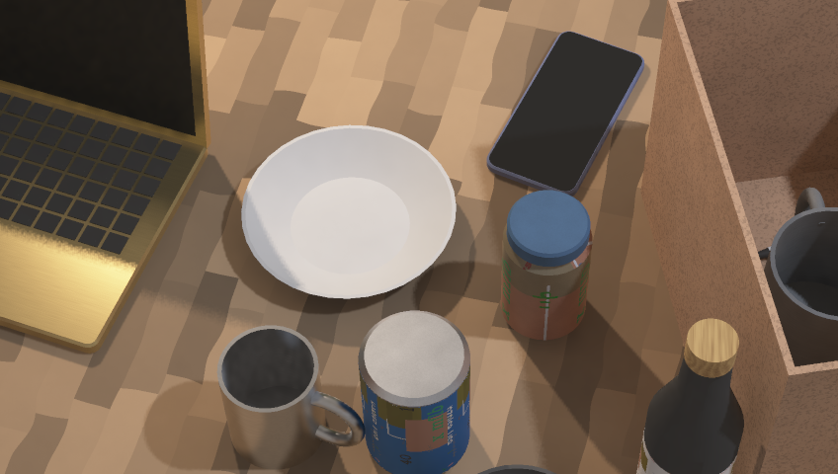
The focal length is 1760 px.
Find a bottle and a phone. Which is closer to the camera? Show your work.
Bottle: at (696, 409), depth ≈ 105.4 cm
Phone: at (565, 114), depth ≈ 140.5 cm
Comparison: 105.4 < 140.5
Answer: bottle
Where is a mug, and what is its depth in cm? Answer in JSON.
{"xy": [807, 279], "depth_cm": 122.3}
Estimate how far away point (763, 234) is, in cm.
134.0
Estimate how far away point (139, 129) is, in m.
1.399
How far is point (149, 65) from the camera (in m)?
1.347
